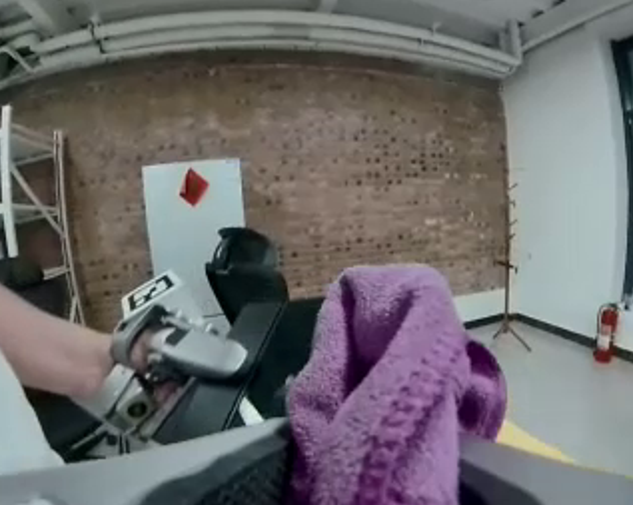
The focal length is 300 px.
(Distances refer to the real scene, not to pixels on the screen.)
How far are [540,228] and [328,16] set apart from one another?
7.651 feet

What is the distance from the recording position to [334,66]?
2.14 metres

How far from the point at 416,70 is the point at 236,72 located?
56.47 inches

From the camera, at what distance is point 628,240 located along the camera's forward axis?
160.7cm

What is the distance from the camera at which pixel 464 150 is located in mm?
2427

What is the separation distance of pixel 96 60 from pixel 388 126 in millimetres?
2173

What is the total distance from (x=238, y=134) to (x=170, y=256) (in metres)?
1.02

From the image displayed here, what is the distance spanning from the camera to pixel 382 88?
2230mm

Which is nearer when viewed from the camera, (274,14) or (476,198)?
(274,14)

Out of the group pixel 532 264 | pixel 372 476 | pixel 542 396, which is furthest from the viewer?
pixel 532 264

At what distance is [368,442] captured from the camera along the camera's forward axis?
6.0 centimetres

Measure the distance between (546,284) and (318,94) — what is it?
242.8 centimetres

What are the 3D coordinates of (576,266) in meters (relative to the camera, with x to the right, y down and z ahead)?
(2.023, 0.075, 1.899)

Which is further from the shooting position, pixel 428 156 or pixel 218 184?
pixel 428 156

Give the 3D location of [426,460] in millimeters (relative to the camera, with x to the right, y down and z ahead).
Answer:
(25, 48, 58)

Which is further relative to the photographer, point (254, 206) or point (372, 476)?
point (254, 206)

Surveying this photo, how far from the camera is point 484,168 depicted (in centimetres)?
248.7

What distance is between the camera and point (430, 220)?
239.6 centimetres

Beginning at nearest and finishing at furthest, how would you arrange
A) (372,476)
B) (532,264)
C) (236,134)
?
(372,476) → (236,134) → (532,264)

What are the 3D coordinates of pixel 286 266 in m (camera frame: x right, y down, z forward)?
(-0.214, 0.098, 2.162)

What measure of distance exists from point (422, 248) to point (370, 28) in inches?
66.40

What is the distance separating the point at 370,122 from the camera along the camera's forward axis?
87.71 inches

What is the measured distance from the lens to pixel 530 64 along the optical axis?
2.09 meters
